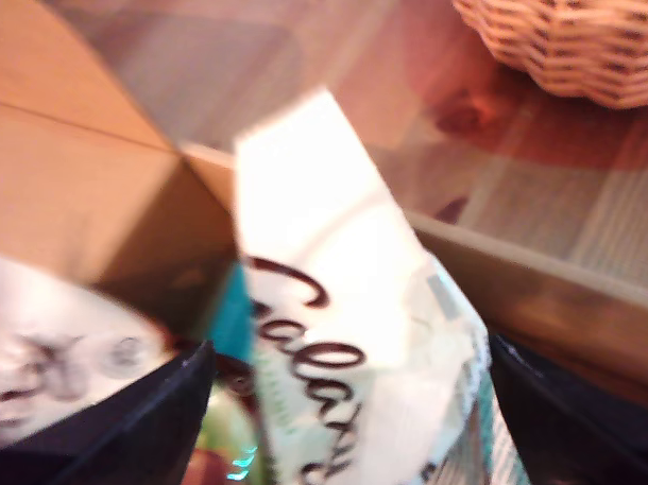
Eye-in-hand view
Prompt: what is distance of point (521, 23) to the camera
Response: Looking through the camera, point (521, 23) is about 18.5 cm away.

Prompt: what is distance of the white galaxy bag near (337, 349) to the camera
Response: Looking through the camera, the white galaxy bag near (337, 349) is about 12.2 cm away.

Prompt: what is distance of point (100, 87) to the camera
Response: Looking through the camera, point (100, 87) is about 16.6 cm away.

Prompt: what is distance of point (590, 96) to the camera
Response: Looking through the camera, point (590, 96) is about 19.7 cm away.

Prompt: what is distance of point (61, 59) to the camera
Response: Looking through the camera, point (61, 59) is about 16.5 cm away.

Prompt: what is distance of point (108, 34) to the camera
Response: Looking through the camera, point (108, 34) is about 33.2 cm away.

